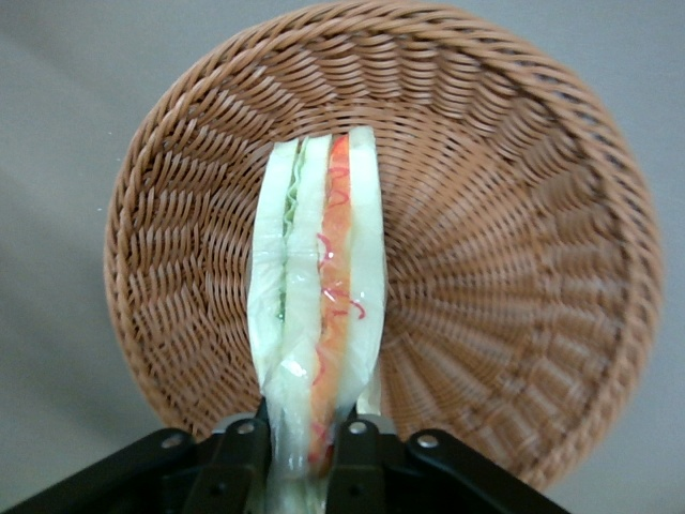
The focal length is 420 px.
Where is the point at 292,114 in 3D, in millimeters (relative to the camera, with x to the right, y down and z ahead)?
(-30, -86, 239)

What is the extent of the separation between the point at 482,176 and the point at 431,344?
10.8 centimetres

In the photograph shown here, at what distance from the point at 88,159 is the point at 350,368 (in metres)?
0.252

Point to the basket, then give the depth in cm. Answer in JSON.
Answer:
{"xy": [514, 213], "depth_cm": 23.7}

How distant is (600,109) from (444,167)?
0.081 m

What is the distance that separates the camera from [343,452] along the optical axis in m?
0.105

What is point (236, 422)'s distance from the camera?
11.9cm

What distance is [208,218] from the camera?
266 millimetres

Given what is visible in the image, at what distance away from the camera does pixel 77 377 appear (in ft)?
1.062

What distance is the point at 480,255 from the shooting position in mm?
246

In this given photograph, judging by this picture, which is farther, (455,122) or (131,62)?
(131,62)

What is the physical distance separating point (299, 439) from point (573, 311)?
0.176 m

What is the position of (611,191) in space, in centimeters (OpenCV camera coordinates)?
(12.0, -3.2, 18.6)

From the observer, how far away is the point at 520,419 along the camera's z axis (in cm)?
24.3

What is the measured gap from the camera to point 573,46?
0.227 m

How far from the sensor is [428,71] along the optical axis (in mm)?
205

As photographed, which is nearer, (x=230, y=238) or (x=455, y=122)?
(x=455, y=122)

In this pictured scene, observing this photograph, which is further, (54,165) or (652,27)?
(54,165)
